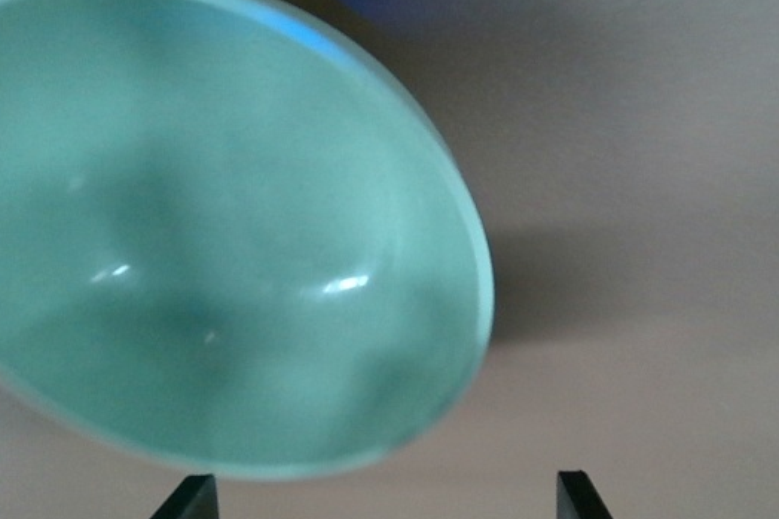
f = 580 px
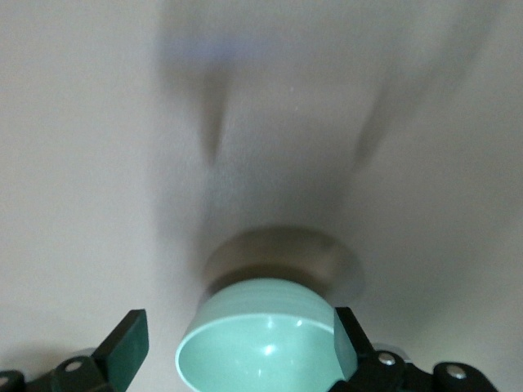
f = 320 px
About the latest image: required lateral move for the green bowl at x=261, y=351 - Right.
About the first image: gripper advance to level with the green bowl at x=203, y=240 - 1 in.
